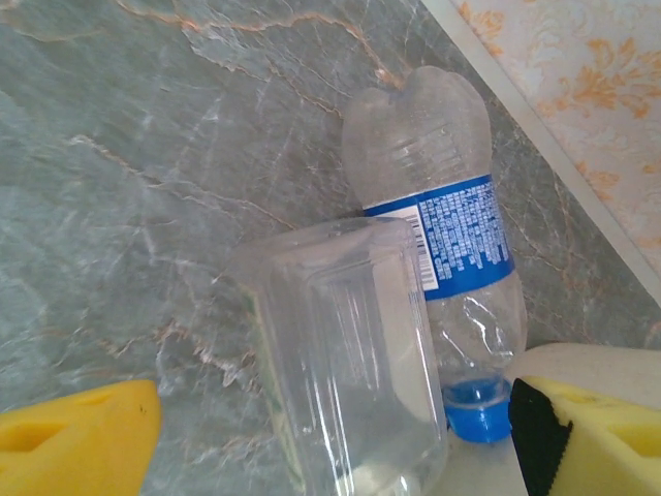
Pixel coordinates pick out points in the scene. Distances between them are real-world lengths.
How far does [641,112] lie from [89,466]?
318 mm

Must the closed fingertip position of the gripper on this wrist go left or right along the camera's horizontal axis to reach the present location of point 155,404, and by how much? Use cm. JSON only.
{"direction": "left", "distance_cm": 4.2}

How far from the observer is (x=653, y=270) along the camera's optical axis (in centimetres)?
31.7

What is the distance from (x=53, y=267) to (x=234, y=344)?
74mm

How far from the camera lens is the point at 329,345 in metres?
0.134

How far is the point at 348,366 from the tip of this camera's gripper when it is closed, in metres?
0.045

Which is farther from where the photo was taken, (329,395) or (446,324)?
(446,324)

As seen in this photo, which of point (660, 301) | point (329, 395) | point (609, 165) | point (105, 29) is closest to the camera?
point (329, 395)

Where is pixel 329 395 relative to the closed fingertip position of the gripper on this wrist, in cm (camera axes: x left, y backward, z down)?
(0.0, -4.2, 1.4)

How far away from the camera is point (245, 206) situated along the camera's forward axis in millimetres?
177

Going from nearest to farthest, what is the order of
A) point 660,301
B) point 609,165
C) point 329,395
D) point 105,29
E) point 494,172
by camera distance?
point 329,395 < point 105,29 < point 494,172 < point 609,165 < point 660,301

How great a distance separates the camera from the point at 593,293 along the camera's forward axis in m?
0.276

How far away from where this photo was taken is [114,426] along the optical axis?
0.258 ft

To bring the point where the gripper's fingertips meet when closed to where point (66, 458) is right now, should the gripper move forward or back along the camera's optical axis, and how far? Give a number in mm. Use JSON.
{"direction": "back", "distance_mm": 28}

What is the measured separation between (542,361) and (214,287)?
179mm

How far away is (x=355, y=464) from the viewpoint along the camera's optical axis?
139 mm

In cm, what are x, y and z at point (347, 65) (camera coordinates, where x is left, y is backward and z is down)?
(-1.1, -20.3, -9.2)

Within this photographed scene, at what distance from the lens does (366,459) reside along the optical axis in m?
0.141

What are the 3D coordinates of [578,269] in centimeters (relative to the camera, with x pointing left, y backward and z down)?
(-17.1, -27.1, 1.4)

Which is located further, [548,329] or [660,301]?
[660,301]

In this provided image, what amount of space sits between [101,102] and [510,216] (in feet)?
0.729

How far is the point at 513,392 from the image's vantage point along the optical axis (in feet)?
0.299

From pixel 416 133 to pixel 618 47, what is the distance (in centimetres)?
16.2

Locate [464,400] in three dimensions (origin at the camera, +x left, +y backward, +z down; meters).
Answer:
(-0.061, -0.177, 0.066)

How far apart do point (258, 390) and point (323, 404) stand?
50 millimetres

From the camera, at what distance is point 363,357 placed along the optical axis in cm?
14.0

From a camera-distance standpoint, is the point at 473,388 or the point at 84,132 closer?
the point at 84,132
